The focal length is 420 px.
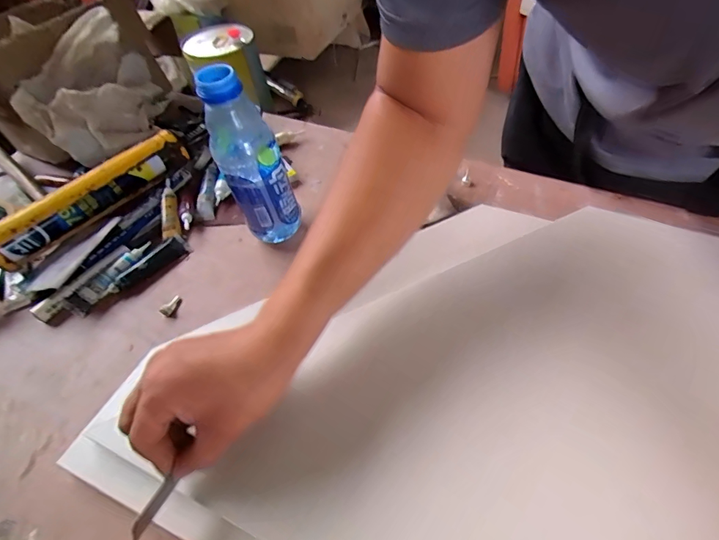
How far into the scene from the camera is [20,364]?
1.505ft

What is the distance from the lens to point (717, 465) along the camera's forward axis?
1.073ft

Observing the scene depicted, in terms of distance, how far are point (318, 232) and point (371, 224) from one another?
45 millimetres

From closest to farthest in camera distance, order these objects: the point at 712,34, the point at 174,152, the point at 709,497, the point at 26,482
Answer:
the point at 712,34 → the point at 709,497 → the point at 26,482 → the point at 174,152

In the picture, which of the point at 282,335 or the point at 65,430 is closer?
the point at 282,335

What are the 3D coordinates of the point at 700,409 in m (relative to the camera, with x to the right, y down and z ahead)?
(0.310, 0.126, 0.356)

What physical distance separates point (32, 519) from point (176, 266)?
26.0 centimetres

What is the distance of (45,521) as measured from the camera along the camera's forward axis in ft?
1.21

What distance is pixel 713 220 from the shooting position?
46.5 centimetres

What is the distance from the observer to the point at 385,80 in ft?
1.14

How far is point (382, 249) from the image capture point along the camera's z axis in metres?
0.35

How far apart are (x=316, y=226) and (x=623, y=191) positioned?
1.327 ft

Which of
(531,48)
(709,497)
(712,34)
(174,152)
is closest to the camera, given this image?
(712,34)

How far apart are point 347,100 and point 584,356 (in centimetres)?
178.7

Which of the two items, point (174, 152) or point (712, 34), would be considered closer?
point (712, 34)

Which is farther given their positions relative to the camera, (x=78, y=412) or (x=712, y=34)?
(x=78, y=412)

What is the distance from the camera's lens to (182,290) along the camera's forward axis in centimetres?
49.8

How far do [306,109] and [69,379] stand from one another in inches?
63.80

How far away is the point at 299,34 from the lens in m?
1.70

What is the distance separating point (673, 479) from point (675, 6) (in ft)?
1.17

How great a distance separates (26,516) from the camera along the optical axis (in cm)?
37.4

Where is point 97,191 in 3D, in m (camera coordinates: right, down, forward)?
(-0.313, -0.096, 0.530)

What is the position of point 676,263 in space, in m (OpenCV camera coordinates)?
(0.337, -0.007, 0.416)
